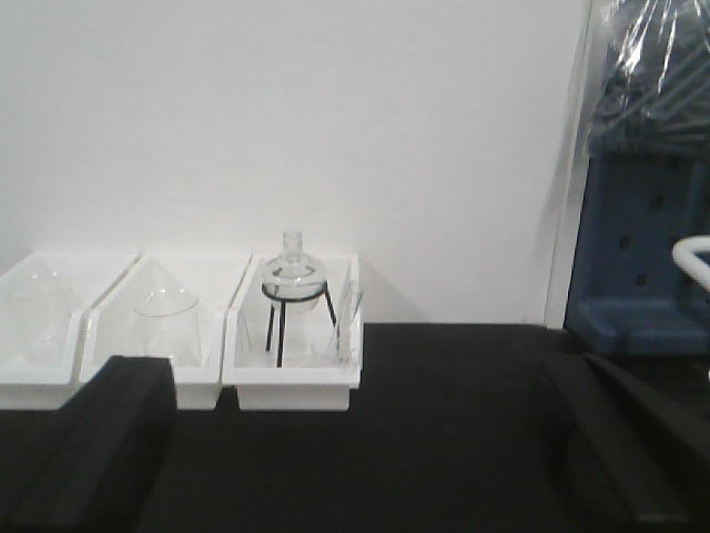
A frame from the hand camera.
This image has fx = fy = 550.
Distance of point (233, 340) from the lens?
1: 16 in
2: 24 in
3: 56 in
4: 37 in
2
Compared with the blue cupboard at (643, 255), is point (433, 459) farther from the camera?
1: No
2: Yes
1
Estimate the real-world distance between point (110, 111) and the blue cupboard at (643, 255).
1: 15 in
2: 29 in
2
What distance separates point (504, 493) from the camera?
1: 21 in
2: 11 in
3: 6 in
4: 3 in
1
checking depth order, point (534, 203) or point (457, 410) nearer the camera?
1: point (534, 203)
2: point (457, 410)
2
Could you estimate how far point (311, 442) is from the camera?
1: 23 in
2: 12 in
1
